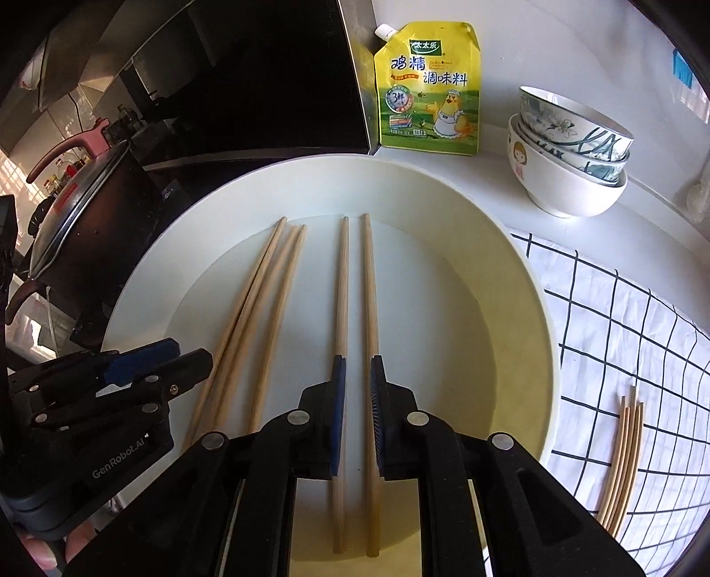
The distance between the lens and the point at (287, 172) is 0.190m.
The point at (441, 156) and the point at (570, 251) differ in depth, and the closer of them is the point at (570, 251).
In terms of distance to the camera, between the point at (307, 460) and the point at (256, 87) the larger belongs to the point at (256, 87).
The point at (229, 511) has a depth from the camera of 0.050m.
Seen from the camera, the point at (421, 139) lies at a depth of 0.281m.
